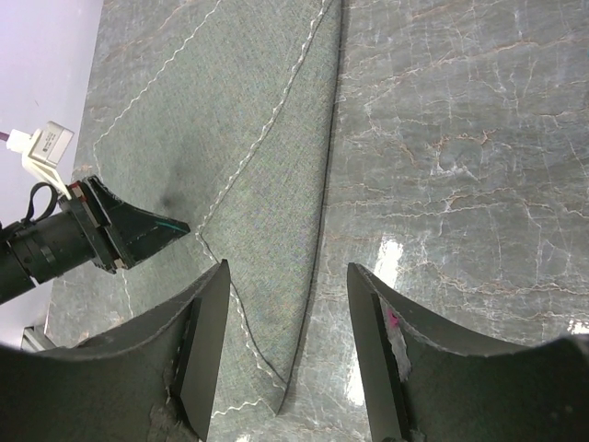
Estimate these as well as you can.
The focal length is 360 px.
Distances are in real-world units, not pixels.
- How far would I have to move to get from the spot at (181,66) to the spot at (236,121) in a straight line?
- 14.2 centimetres
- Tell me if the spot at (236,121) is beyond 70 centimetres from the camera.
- No
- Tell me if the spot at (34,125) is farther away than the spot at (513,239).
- Yes
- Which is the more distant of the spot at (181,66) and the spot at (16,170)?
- The spot at (16,170)
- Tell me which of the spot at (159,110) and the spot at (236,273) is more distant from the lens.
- The spot at (159,110)
